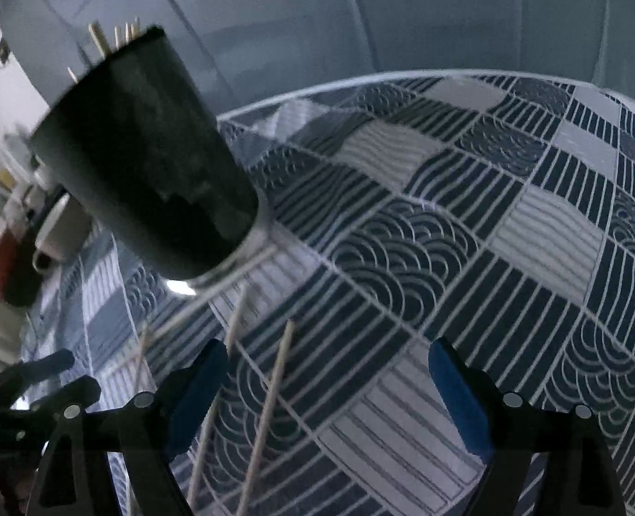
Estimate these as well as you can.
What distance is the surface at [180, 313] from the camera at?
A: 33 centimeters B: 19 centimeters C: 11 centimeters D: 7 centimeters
B

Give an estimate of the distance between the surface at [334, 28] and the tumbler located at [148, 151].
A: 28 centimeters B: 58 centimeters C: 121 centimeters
A

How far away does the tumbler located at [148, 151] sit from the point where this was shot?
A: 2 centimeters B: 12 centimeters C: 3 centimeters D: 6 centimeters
B

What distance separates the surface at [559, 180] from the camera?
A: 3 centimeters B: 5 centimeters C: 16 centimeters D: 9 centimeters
C

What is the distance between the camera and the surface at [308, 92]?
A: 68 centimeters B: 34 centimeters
B

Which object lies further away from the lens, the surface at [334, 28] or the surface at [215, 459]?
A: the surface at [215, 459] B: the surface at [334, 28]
B

